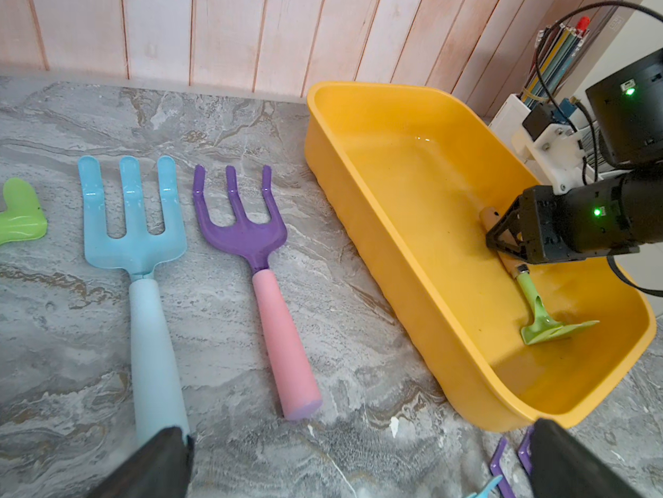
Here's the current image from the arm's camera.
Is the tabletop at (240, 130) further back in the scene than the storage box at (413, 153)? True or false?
false
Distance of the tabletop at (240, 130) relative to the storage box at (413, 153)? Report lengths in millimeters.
215 millimeters
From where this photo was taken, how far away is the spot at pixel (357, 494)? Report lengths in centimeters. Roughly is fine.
23 centimeters
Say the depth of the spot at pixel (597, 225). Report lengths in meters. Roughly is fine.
0.27 meters
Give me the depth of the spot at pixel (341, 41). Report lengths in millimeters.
465 millimeters
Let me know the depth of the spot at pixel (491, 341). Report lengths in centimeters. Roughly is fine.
32 centimeters
